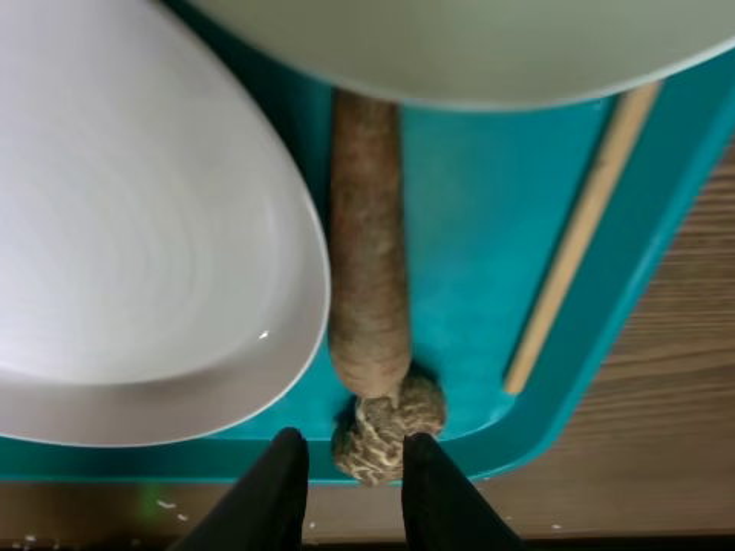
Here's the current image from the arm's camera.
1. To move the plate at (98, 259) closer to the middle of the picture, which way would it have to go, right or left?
right
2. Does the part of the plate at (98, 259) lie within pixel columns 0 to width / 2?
yes
